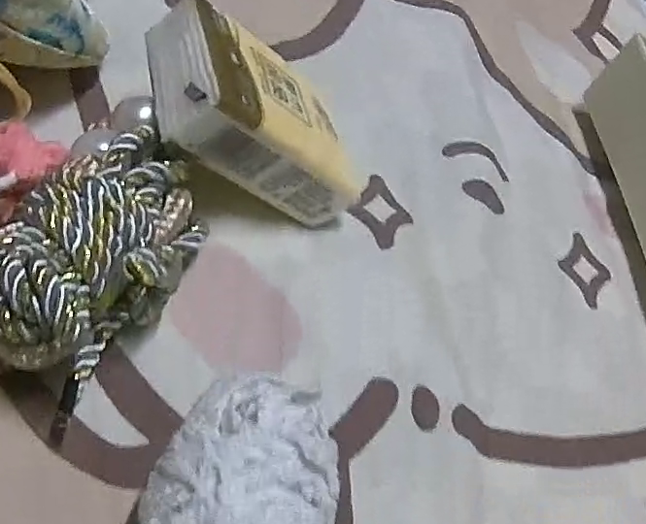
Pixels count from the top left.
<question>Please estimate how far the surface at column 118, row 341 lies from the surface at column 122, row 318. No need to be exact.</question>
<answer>1 cm</answer>
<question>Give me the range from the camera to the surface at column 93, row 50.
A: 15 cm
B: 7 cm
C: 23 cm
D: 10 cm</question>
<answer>C</answer>
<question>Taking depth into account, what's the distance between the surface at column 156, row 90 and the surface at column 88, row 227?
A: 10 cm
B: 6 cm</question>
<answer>B</answer>
